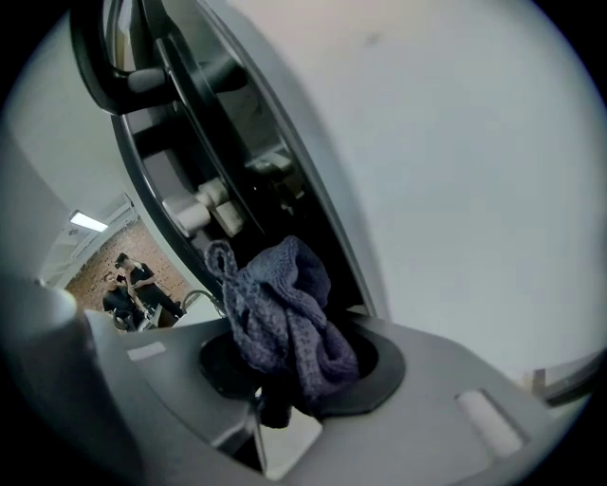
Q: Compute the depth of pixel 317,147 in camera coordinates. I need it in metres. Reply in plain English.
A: From the viewpoint of this photo, pixel 317,147 is 0.051 m away.
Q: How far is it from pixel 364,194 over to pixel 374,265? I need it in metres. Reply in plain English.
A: A straight line from pixel 364,194 to pixel 374,265 would be 0.039 m long.
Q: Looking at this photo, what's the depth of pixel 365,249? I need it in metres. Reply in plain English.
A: The estimated depth of pixel 365,249 from the camera is 0.068 m.
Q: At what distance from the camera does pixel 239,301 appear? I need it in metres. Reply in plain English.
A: From where the picture was taken, pixel 239,301 is about 0.076 m away.
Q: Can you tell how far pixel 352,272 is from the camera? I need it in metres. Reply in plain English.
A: Pixel 352,272 sits 0.073 m from the camera.
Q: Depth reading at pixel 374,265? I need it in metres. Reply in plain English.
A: The camera is separated from pixel 374,265 by 0.072 m.
